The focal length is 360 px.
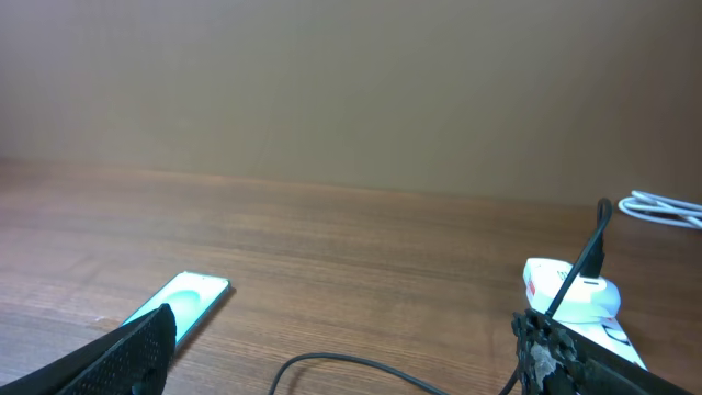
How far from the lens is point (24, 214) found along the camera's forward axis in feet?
1.798

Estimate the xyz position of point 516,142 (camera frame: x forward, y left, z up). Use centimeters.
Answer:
(56.7, -27.0, 8.7)

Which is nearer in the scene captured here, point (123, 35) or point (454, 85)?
point (454, 85)

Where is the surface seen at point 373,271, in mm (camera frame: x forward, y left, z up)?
(424, -31, -89)

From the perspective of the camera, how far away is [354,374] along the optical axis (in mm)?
295

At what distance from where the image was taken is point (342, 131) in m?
0.617

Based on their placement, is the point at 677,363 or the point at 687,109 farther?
the point at 687,109

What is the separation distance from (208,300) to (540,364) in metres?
0.342

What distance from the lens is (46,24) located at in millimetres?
645

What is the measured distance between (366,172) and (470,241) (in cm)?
22.9

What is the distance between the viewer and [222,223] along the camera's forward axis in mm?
525

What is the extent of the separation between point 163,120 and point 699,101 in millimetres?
866

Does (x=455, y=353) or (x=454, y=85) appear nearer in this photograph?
(x=455, y=353)

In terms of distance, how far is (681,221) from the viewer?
0.536 meters

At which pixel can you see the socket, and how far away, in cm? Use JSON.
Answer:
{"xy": [576, 291], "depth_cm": 30.7}

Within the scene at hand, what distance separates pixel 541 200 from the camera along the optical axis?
0.598 metres

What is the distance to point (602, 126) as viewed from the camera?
20.97 inches

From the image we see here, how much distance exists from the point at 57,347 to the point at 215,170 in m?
0.428
